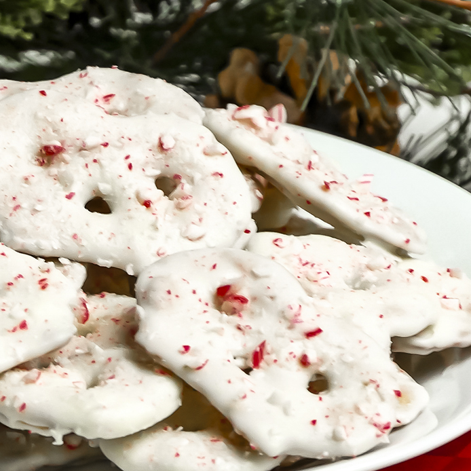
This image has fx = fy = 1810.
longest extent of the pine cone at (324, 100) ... 57 millimetres
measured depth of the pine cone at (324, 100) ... 565 millimetres
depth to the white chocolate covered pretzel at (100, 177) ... 433 millimetres
